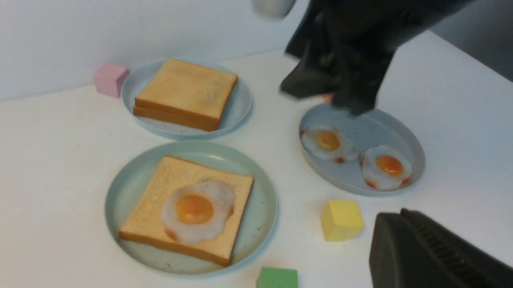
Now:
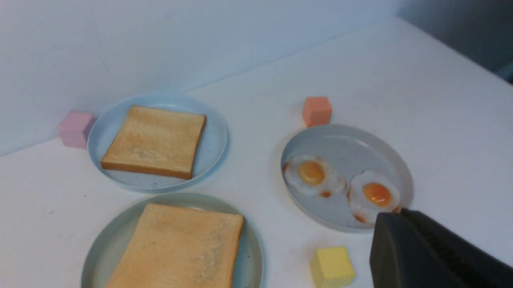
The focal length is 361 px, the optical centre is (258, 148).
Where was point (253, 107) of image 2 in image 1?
[275, 80]
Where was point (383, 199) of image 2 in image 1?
[395, 170]
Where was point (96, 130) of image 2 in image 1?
[129, 80]
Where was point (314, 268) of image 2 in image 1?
[324, 218]
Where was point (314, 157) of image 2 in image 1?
[331, 128]
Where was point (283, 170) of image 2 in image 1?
[301, 135]
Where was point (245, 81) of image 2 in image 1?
[270, 57]
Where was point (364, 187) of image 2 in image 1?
[377, 158]
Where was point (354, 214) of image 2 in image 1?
[366, 180]
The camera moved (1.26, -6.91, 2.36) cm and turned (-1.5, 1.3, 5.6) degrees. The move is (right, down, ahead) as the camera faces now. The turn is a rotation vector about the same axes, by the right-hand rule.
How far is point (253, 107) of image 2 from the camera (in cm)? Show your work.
In image 1: (275, 80)
Lens distortion: small
Without the rotation = (275, 80) rotated by (1.5, -1.3, -5.6) degrees = (260, 69)
Shift in y = 69 − 107 = -38 px
Pixels from centre = 69 − 148 = -79 px
Depth = (focal length × move down − pixels from centre × move ahead) / shift = (361 × (-6.91) − (-79) × 2.36) / (-38) = (-2494.51 − (-186.44)) / (-38) = -2308.07 / (-38) = 60.7 cm
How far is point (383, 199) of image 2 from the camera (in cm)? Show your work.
In image 1: (395, 170)
Lens distortion: small
Without the rotation = (395, 170) rotated by (1.5, -1.3, -5.6) degrees = (387, 147)
Shift in y = 147 − 199 = -52 px
Pixels from centre = 147 − 148 = -1 px
Depth = (focal length × move down − pixels from centre × move ahead) / shift = (361 × (-6.91) − (-1) × 2.36) / (-52) = (-2494.51 − (-2.36)) / (-52) = -2492.15 / (-52) = 47.9 cm
